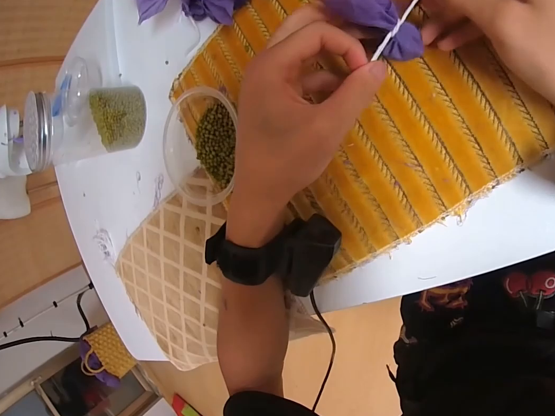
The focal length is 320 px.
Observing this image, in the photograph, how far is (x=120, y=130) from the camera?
33.9cm

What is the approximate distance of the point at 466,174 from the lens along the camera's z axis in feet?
0.638

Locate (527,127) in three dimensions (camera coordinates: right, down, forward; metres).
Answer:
(0.161, -0.058, 0.163)

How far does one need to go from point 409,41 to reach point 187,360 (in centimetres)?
51.1

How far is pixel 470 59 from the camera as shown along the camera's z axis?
0.174 metres

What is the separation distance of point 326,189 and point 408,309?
28.2 cm

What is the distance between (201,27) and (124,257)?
356 millimetres

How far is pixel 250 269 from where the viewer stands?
226 mm

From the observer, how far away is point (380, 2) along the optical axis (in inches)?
5.88

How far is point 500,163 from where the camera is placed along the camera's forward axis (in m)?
0.179

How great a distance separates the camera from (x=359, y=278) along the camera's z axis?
0.262 m

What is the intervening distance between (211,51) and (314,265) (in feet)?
0.733

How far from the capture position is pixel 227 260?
228mm

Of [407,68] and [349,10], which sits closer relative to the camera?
[349,10]

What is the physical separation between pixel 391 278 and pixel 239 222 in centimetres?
13.0

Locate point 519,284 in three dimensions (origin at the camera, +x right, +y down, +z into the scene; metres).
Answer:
(0.298, 0.099, 0.313)

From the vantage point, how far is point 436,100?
195 millimetres

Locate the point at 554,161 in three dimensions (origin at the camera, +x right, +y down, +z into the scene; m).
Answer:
(0.183, -0.035, 0.157)

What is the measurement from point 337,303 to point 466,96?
206 millimetres
